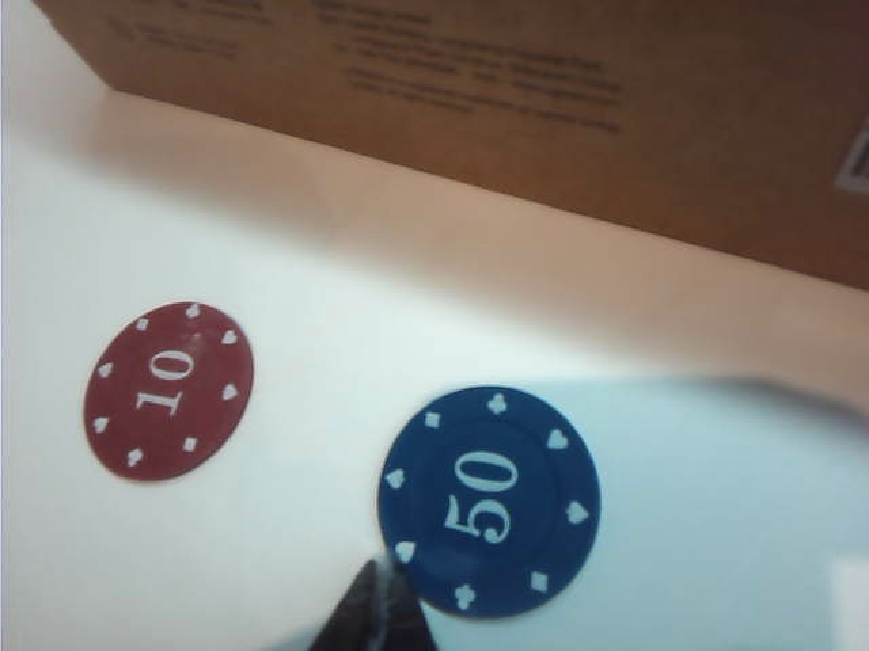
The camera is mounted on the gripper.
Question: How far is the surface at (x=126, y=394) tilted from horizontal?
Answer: 1°

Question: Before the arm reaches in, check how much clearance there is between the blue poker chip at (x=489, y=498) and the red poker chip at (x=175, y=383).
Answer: 33 millimetres

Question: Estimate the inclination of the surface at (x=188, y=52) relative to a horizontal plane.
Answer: 87°

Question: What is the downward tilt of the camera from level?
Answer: 64°

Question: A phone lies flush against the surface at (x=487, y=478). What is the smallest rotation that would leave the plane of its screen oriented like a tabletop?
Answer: 1°

